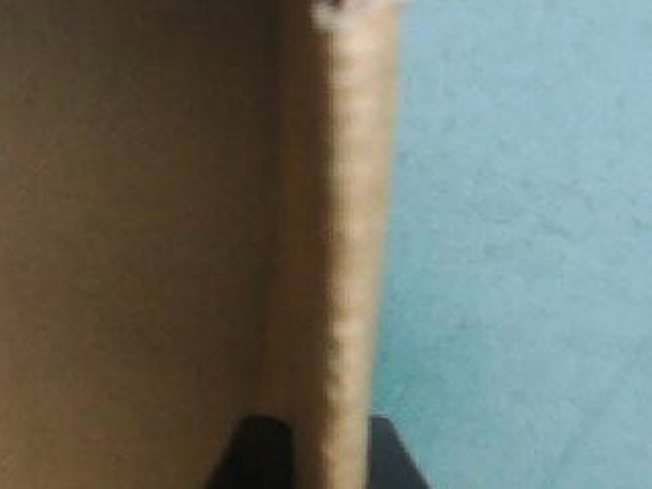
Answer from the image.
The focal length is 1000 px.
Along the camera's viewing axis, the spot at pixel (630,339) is 9 inches out.
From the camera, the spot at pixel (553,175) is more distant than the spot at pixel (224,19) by 3 inches.
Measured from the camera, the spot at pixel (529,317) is 9 inches away.
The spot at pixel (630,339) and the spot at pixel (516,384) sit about 1 inch from each other.
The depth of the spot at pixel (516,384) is 9 inches.
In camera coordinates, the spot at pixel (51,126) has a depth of 6 inches.
